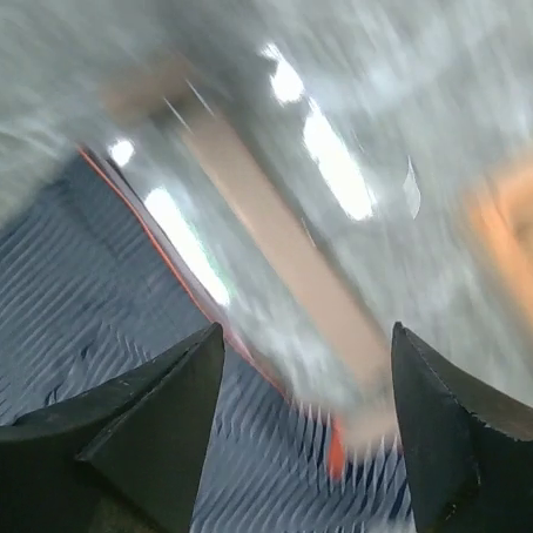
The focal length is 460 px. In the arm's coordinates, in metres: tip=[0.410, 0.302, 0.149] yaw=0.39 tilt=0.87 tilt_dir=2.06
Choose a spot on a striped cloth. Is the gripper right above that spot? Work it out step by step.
Striped cloth: at (71, 298)
Spot straight below the gripper: (342, 305)
Offset right in the picture ≈ -0.177 m
Offset up in the picture ≈ 0.004 m
Picture right, in the arm's axes = (cos(yaw), sin(yaw)) = (cos(0.39), sin(0.39)) = (0.925, 0.380)
Picture up, in the arm's axes = (-sin(yaw), cos(yaw)) = (-0.380, 0.925)
Move = offset right × picture right + offset up × picture up = -0.177 × (0.925, 0.380) + 0.004 × (-0.380, 0.925) = (-0.165, -0.064) m
Goal = tip + move = (0.410, 0.302) + (-0.165, -0.064) = (0.245, 0.238) m
Length of the move = √((-0.165)² + (-0.064)²) = 0.177 m
Lined up (within 0.02 m)? 0.177 ≥ 0.02, so no
